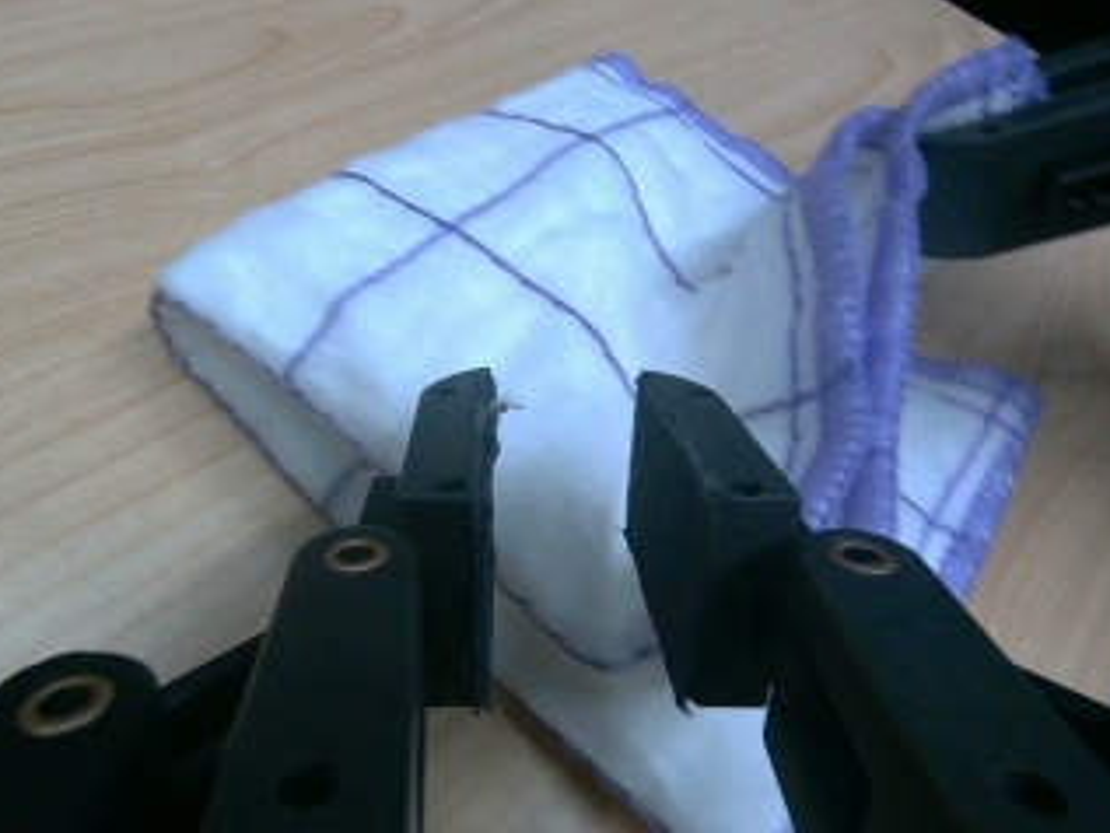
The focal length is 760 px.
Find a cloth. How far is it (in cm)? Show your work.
Location: (579, 243)
Edge pixels: (495, 110), (975, 570)
Size in the image = sqrt((975 - 495)^2 + (570 - 110)^2) = 665 px
True size ≈ 14.3 cm
Distance = focal length * true size / size in the image = 760 * 14.3 / 665 = 16.3 cm
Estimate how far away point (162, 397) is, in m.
0.14
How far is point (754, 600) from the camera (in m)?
0.07
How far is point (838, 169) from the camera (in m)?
0.13
